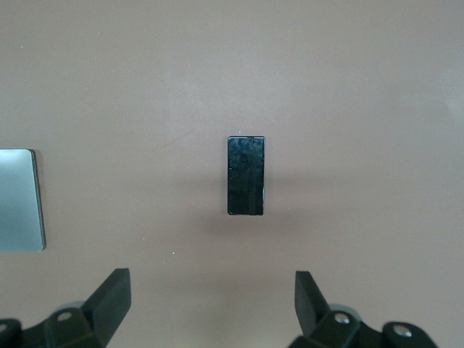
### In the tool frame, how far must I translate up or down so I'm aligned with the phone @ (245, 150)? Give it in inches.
up 2.5

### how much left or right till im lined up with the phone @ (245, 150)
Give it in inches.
right 1.5

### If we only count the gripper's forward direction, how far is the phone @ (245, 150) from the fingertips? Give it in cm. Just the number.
39.6

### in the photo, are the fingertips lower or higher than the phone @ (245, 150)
lower

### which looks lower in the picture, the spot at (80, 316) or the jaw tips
the spot at (80, 316)

